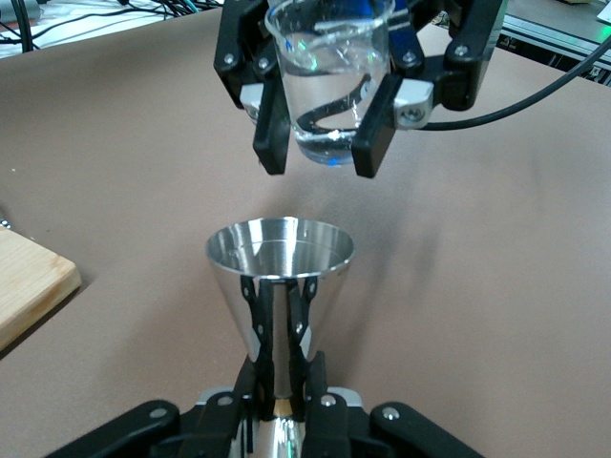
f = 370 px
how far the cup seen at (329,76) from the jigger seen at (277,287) Roughly 0.096 m
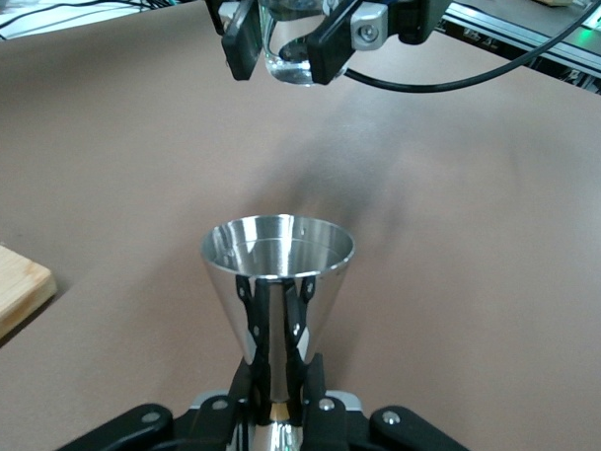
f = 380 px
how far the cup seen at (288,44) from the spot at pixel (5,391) Roughly 0.216 m
